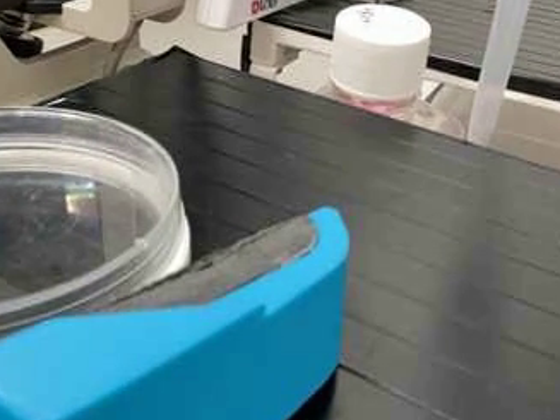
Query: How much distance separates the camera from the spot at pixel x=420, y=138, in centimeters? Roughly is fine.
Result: Depth: 22 cm.
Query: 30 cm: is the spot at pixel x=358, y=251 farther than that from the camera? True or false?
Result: false
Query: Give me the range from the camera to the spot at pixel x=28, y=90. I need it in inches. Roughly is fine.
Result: About 11 in.
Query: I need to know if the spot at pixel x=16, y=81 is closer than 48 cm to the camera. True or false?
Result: true
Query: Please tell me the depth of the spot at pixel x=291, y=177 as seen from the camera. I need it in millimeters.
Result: Roughly 200 mm from the viewpoint.
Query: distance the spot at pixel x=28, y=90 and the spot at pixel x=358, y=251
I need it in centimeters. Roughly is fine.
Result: That's roughly 17 cm.
